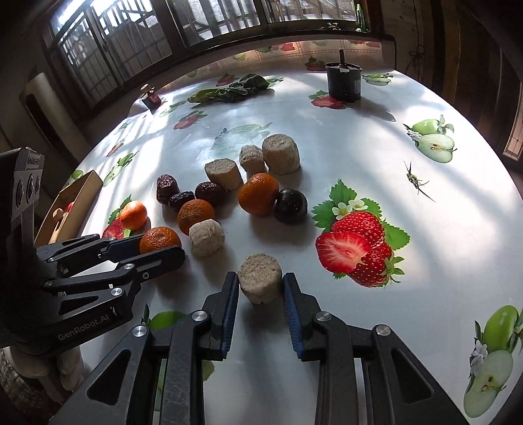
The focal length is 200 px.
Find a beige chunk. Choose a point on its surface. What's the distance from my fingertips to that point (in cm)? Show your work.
Where the fingertips would meet: at (260, 281), depth ≈ 12.9 cm
Beige chunk: at (259, 281), depth ≈ 10.7 cm
Forward = object depth - fingertip depth = 10.7 - 12.9 = -2.2 cm
Right of the fingertips ≈ 0.0 cm
Down from the fingertips ≈ -0.6 cm
Straight-line distance = sqrt(forward^2 + right^2 + down^2) = sqrt((-2.2)^2 + 0.0^2 + (-0.6)^2) = 2.3 cm
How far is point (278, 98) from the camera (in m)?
0.304
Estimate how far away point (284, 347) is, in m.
0.106
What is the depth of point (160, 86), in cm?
106.4
